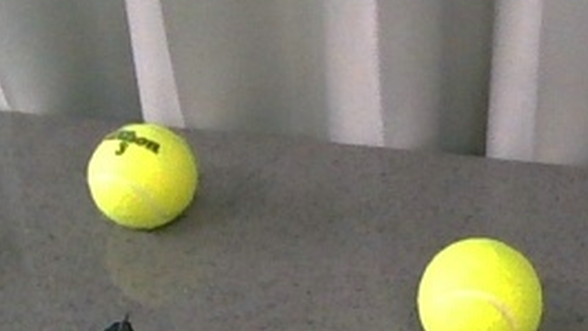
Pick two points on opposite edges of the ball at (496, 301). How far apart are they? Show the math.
True size ≈ 6.6 cm
Opposite edges: (418, 301), (542, 301)
Size in the image = 542 - 418 = 124 px
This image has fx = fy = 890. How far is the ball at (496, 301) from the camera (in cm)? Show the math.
Distance = focal length * true size / size in the image = 890 * 6.6 / 124 = 47.4 cm
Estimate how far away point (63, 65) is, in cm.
72.0
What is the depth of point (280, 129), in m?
0.727
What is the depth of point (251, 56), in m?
0.693
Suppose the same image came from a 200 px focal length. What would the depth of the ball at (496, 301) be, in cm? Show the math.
Distance = focal length * true size / size in the image = 200 * 6.6 / 124 = 10.6 cm
